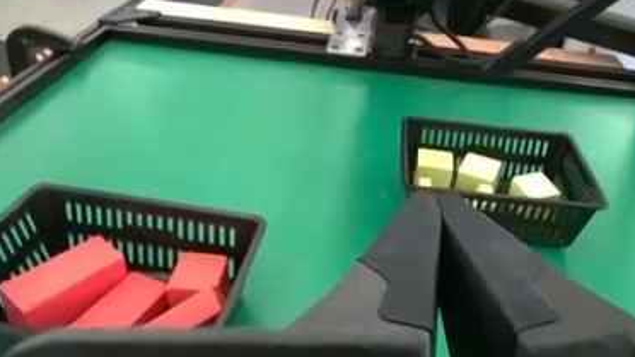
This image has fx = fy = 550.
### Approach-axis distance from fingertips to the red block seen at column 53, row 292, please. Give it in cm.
17.0 centimetres.

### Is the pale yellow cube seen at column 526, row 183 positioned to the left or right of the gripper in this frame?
Right.

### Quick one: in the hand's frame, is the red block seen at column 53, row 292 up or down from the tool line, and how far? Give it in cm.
14.4 centimetres down.

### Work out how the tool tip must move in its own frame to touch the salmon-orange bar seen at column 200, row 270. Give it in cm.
12.5 centimetres left, 14.7 centimetres down, 19.8 centimetres forward.

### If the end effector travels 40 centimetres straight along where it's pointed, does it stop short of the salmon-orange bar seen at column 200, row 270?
No.

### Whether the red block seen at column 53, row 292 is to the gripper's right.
No.

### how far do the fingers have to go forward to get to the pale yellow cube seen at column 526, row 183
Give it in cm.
33.0 centimetres.

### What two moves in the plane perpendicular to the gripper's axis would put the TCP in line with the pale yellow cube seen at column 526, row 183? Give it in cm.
11.2 centimetres right, 14.9 centimetres down.

